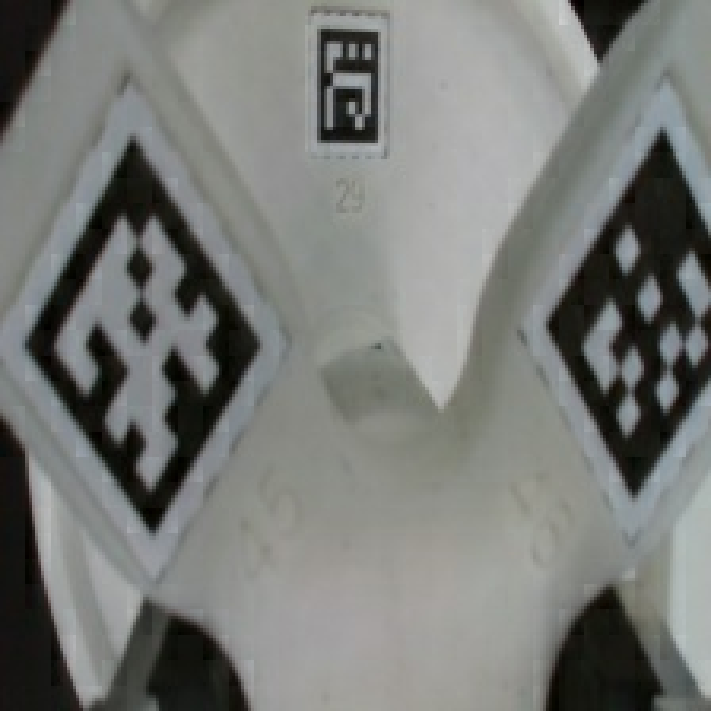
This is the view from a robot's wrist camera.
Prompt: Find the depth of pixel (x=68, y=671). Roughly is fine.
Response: It's roughly 18 centimeters from the lens.

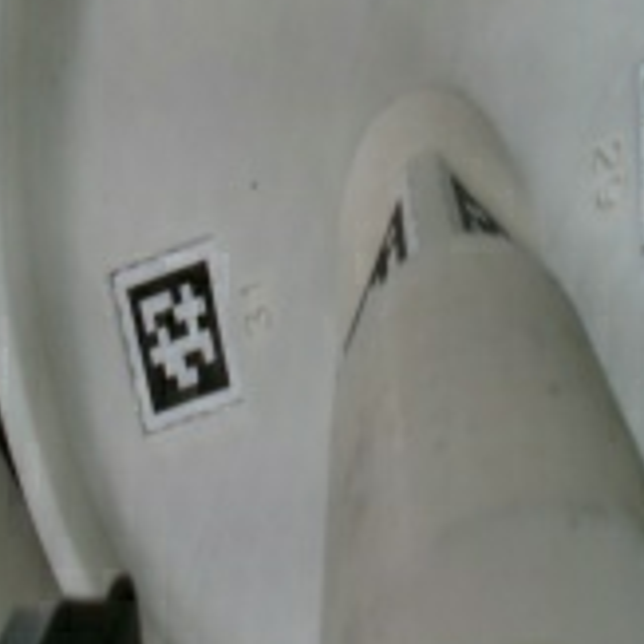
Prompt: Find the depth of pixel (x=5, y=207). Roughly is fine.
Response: It's roughly 15 centimeters from the lens.

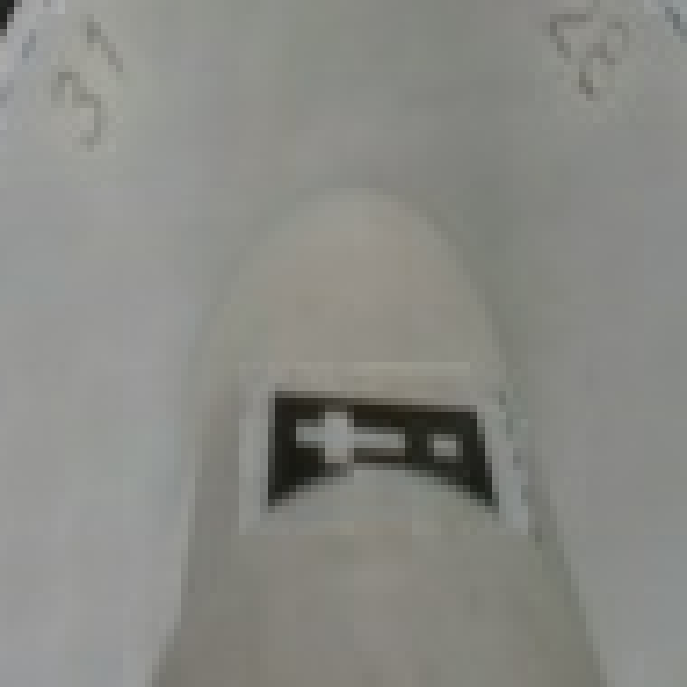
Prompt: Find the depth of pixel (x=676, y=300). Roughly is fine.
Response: It's roughly 15 centimeters from the lens.

